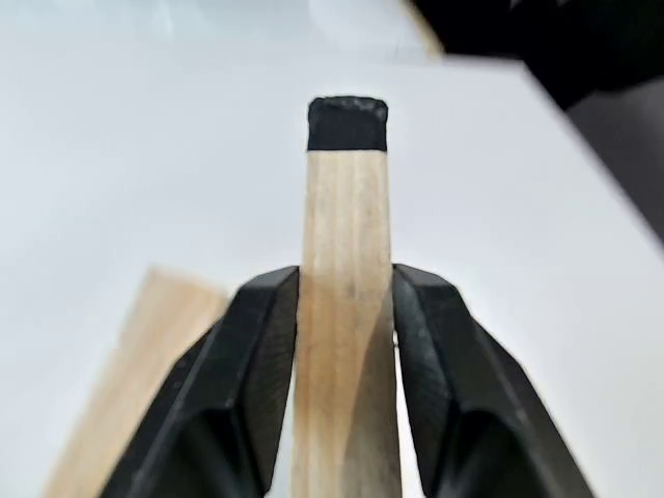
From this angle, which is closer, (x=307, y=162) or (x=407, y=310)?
(x=407, y=310)

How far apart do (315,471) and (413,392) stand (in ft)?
0.113

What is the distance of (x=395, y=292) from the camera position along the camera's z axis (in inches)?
3.61

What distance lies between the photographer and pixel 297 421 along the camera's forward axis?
8.4 cm

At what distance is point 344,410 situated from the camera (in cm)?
8.3

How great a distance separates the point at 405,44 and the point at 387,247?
1.319 ft

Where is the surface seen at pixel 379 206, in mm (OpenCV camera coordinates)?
(14, -19, 104)

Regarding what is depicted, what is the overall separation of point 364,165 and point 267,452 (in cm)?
8.8

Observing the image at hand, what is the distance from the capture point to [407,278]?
8.3 cm

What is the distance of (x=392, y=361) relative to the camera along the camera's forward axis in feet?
0.281

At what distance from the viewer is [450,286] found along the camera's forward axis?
2.90 inches

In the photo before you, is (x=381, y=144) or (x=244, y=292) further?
(x=381, y=144)

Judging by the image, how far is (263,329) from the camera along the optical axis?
0.210ft

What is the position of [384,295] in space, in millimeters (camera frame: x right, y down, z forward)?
(14, 9, 93)

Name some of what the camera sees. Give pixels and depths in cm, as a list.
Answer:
- short black-tipped crossbar [348,208]: 10.4 cm

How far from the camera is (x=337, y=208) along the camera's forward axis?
0.342 feet

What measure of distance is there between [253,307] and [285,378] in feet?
0.074

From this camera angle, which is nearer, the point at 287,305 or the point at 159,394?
the point at 159,394
